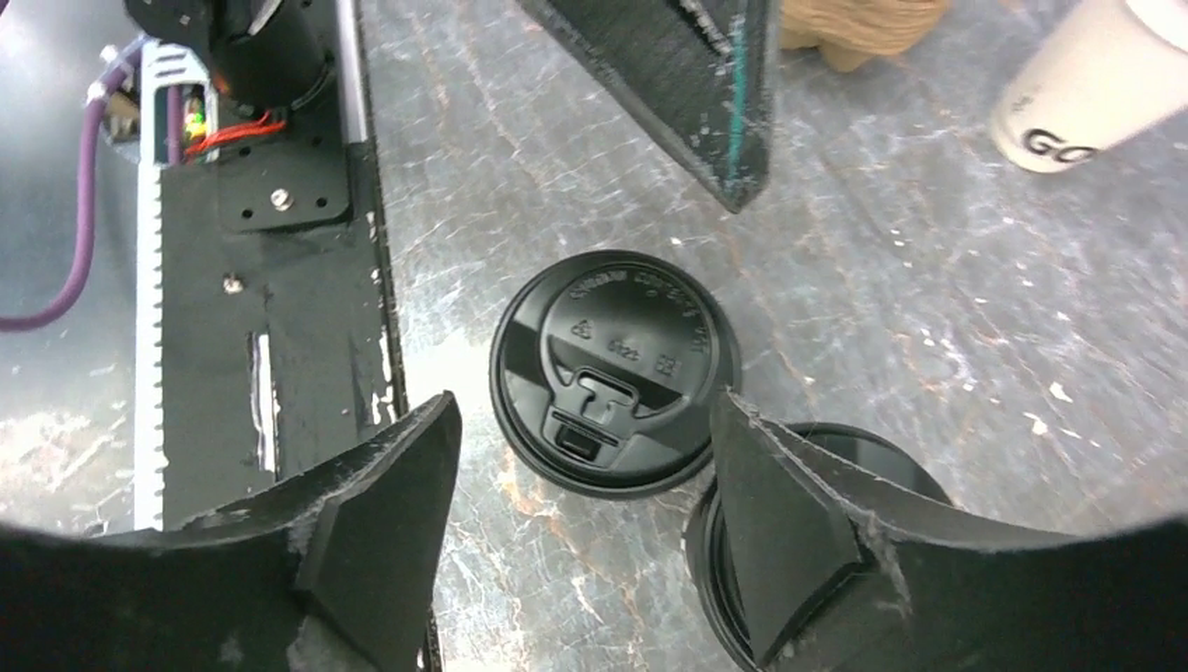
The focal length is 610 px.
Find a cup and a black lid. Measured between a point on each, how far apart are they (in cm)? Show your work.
Cup: at (1099, 87), depth ≈ 30.8 cm
Black lid: at (617, 343), depth ≈ 20.9 cm
Difference in the image plane ≈ 28.3 cm
Depth difference = 30.8 − 20.9 = 9.9 cm
Distance = √(difference in the image plane² + depth difference²) = √(28.3² + 9.9²) = 30.0 cm
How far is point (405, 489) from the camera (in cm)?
10.5
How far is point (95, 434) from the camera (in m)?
0.301
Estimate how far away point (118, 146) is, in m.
0.350
